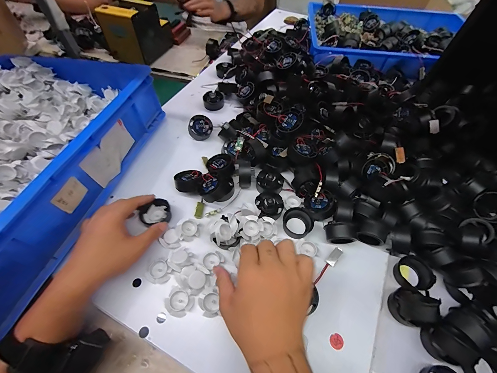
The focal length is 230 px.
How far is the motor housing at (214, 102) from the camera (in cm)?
61.7
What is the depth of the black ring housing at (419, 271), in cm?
39.0
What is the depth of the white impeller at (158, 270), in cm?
37.5
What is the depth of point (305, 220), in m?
0.412
